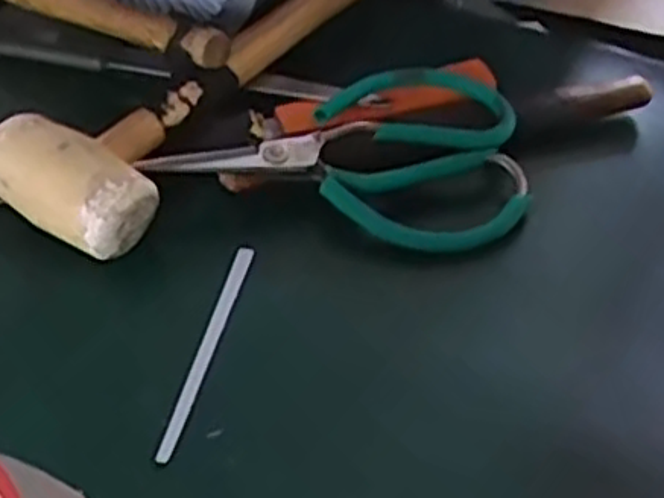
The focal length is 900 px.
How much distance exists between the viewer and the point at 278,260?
0.41m

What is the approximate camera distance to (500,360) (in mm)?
378

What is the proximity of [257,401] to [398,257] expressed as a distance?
107 millimetres

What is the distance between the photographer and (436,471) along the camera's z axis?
342mm

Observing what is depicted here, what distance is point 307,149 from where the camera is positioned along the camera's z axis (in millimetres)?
424

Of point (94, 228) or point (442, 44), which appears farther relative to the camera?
point (442, 44)

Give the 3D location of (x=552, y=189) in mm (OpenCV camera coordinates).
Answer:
(110, -30, 443)

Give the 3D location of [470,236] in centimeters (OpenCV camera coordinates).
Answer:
(6.4, -0.6, 41.4)

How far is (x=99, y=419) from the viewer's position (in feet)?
1.16

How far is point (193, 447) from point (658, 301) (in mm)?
217

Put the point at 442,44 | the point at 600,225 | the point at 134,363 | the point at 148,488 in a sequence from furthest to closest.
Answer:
the point at 442,44 > the point at 600,225 > the point at 134,363 > the point at 148,488

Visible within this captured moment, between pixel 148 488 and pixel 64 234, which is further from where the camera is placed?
pixel 64 234

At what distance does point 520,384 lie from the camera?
371 mm

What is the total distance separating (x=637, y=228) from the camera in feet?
1.41

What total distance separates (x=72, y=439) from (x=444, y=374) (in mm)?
149

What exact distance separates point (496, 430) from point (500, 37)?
29.0cm

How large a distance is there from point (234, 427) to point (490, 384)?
10.6 cm

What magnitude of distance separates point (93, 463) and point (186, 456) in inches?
1.37

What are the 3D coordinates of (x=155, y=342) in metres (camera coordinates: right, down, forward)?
(-0.073, 0.039, 0.376)

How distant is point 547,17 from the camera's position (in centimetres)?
56.0

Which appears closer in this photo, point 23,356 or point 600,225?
point 23,356

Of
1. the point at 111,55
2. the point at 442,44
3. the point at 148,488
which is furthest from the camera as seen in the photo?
the point at 442,44

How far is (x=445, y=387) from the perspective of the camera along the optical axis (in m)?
0.37
